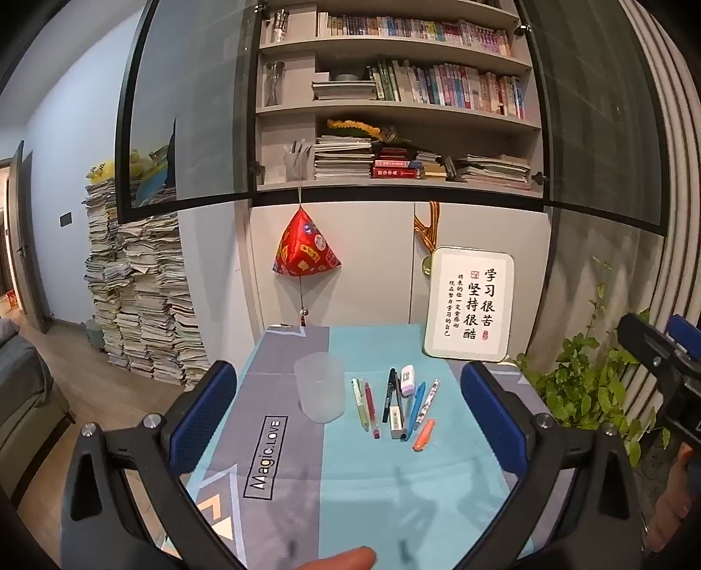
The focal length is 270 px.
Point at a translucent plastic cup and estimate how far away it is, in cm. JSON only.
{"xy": [319, 392], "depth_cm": 37.0}
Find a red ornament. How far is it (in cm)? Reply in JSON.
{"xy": [305, 245], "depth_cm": 71.1}
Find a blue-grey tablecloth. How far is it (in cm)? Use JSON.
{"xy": [373, 481], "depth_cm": 28.7}
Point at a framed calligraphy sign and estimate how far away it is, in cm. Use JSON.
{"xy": [468, 305], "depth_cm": 54.2}
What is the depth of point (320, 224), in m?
0.808
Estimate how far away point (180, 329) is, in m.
1.003
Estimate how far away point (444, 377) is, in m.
0.490
